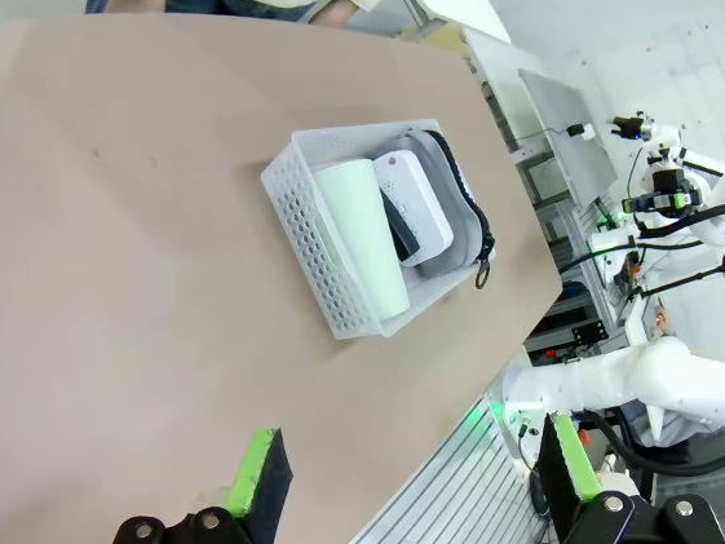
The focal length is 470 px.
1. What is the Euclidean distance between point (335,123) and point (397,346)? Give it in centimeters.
It comes to 29.7 centimeters.
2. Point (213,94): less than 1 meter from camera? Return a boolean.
True
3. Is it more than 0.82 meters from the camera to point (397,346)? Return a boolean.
False
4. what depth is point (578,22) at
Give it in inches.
Roughly 91.0 inches from the viewpoint.
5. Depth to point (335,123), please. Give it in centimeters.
59.3 centimeters from the camera.
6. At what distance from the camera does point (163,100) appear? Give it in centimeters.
Around 41.7 centimeters.
